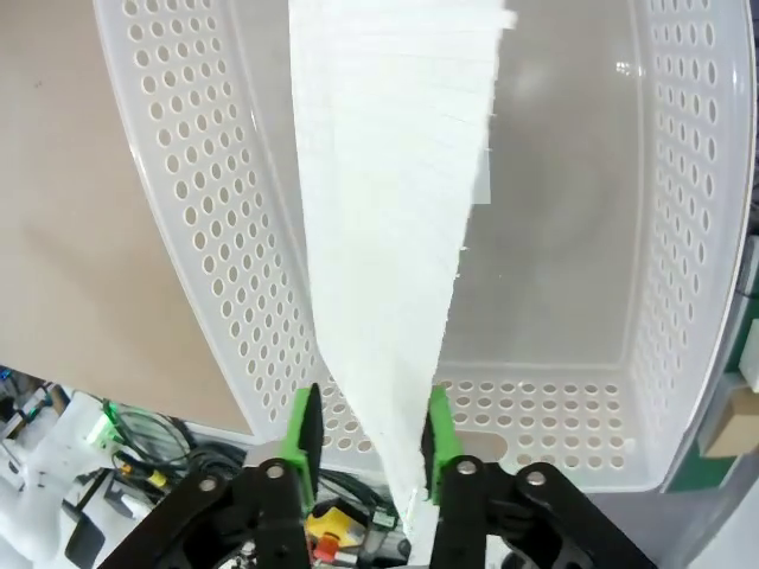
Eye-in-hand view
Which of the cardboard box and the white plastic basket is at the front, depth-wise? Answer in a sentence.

Between the cardboard box and the white plastic basket, the lens is nearest to the white plastic basket.

